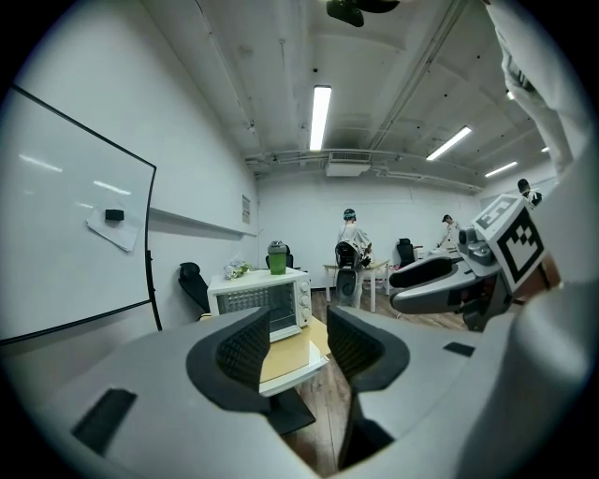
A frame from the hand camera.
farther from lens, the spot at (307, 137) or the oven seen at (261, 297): the spot at (307, 137)
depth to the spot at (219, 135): 1.68 m
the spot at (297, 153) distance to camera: 2.91 m
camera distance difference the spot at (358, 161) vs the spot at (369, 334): 2.70 m
